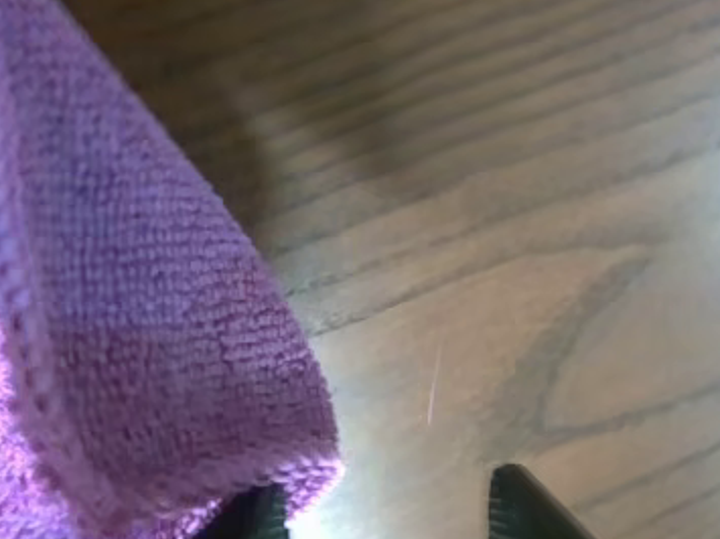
The spot at (57,337) appears at a camera distance of 9.1 centimeters.
The spot at (57,337) and the spot at (422,495) sit about 9.9 centimeters from each other.
A straight line from the spot at (147,63) to the spot at (191,343) would be 4.6 centimeters long.
